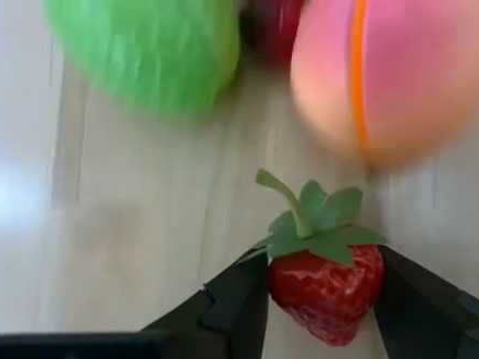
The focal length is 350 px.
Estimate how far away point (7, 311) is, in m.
0.131
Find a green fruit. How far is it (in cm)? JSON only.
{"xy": [154, 47], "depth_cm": 9.0}
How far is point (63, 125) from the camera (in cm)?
13.4
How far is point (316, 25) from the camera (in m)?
0.080
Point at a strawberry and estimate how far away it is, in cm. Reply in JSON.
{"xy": [324, 268], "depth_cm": 8.8}
